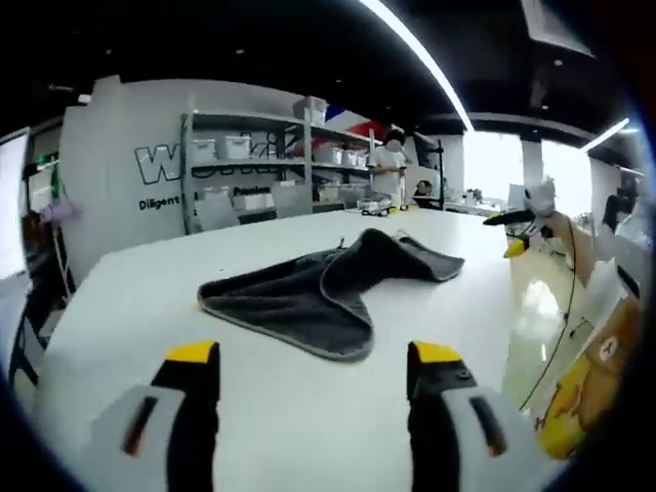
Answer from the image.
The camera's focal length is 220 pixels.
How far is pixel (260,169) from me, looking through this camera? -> 286.8 centimeters.
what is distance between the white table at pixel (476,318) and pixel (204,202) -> 163.7 centimeters.
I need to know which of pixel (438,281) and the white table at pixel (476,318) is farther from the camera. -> Pixel (438,281).
